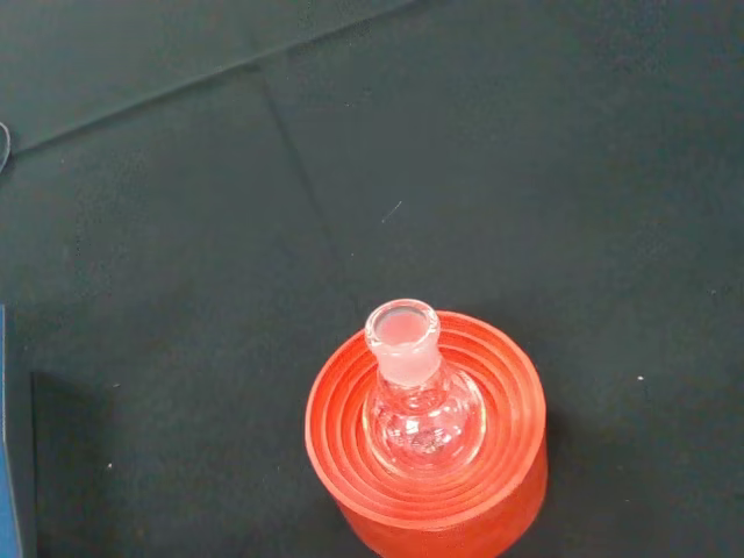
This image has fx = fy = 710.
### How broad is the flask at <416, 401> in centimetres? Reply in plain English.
My estimate is 4.1 cm.

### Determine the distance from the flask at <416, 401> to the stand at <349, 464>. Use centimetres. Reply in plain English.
Roughly 4.1 cm in a straight line.

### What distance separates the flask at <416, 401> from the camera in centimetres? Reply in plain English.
Approximately 26.4 cm.

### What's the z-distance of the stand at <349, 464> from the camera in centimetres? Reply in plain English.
The depth is 28.1 cm.

